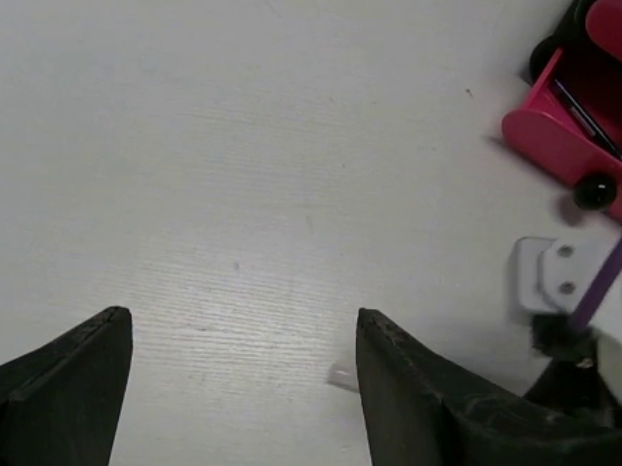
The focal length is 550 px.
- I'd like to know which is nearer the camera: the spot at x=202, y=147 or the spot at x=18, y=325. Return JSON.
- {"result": "spot at x=18, y=325"}
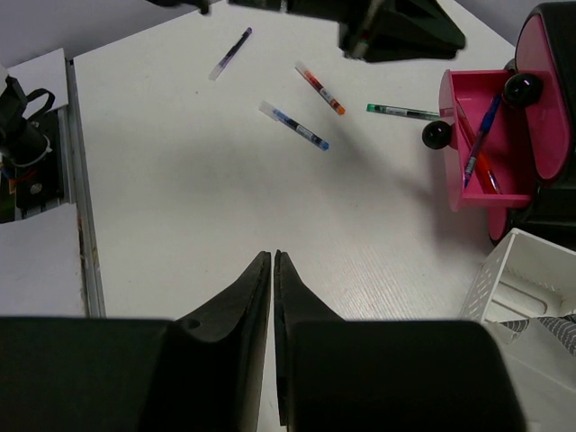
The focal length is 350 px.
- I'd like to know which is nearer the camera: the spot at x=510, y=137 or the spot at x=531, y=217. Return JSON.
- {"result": "spot at x=531, y=217"}
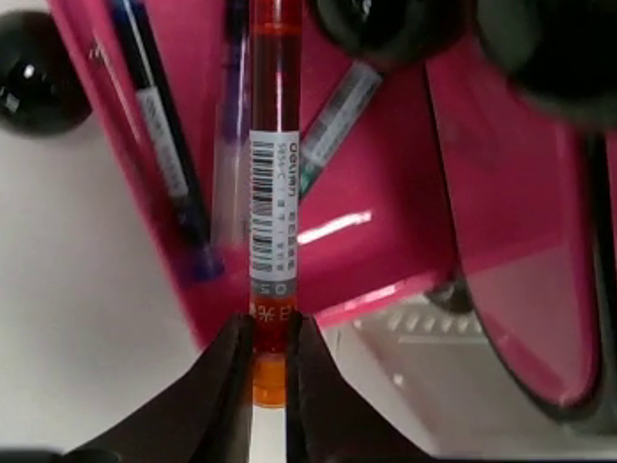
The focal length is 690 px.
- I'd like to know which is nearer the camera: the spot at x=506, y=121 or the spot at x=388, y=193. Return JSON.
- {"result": "spot at x=506, y=121"}
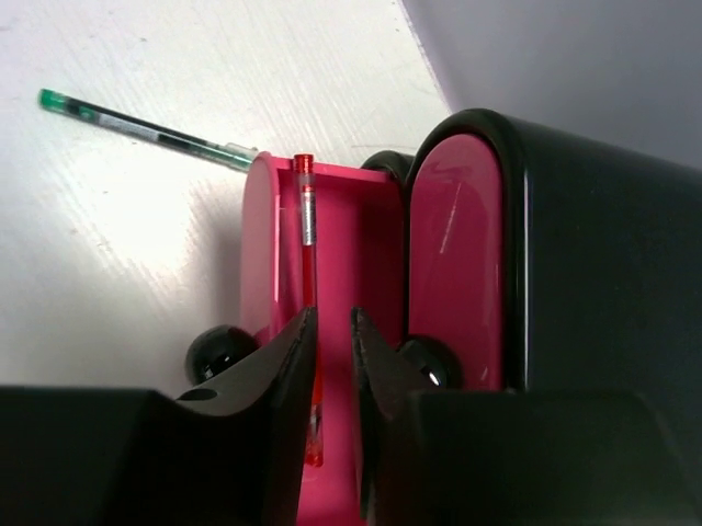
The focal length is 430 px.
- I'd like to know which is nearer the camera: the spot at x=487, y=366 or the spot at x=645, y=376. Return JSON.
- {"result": "spot at x=487, y=366"}
